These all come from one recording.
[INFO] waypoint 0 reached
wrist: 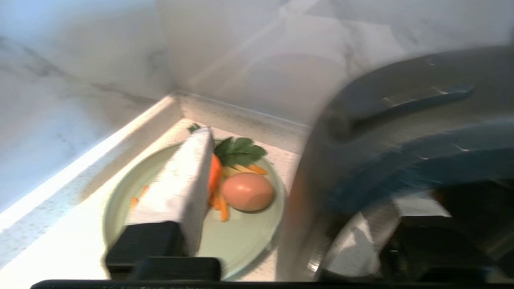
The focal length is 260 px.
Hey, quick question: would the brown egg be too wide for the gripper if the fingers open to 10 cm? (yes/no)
no
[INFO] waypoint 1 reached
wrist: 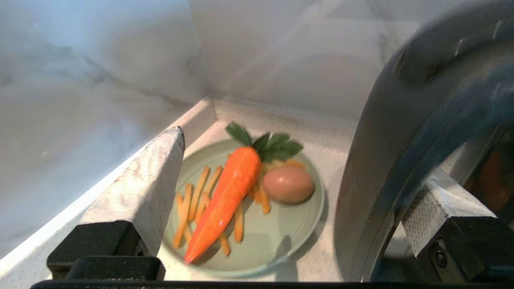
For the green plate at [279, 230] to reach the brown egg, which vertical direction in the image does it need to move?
up
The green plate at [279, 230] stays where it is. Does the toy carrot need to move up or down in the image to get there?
down
